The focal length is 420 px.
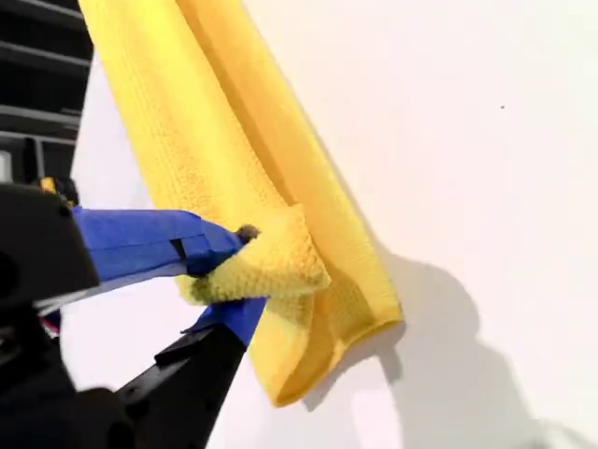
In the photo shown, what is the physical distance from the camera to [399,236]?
0.165 metres

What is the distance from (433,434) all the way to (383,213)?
0.083 m

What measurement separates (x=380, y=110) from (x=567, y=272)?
8.9 centimetres

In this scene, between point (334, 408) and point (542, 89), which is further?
point (334, 408)

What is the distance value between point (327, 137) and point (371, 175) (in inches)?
1.23

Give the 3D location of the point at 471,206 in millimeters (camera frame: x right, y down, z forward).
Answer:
(56, -6, 142)

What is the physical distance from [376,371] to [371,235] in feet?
0.181

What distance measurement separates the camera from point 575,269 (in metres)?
0.120

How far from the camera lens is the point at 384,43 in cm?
16.9

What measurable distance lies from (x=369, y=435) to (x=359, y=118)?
132mm

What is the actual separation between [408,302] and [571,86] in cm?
8.7

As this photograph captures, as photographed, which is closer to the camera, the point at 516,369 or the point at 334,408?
the point at 516,369

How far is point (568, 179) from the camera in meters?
0.120

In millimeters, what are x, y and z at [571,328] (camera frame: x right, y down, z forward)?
(77, 30, 121)

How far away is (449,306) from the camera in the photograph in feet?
0.486

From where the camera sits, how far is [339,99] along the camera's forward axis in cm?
18.8

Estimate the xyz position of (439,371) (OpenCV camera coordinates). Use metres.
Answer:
(0.049, 0.053, 0.151)

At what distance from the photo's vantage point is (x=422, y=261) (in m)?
0.156

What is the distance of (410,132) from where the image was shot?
16.0 cm

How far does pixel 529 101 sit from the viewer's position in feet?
0.417
